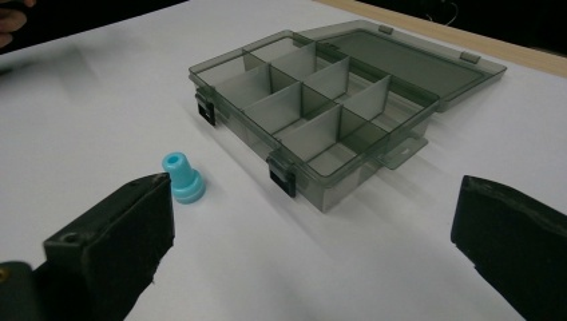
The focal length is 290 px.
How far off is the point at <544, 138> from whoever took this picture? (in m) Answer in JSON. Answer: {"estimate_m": 0.240}
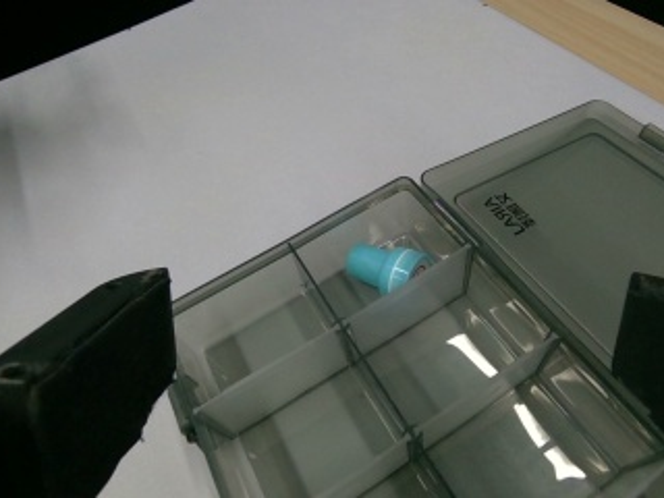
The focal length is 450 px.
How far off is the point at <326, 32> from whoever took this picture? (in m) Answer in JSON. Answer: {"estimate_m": 0.368}
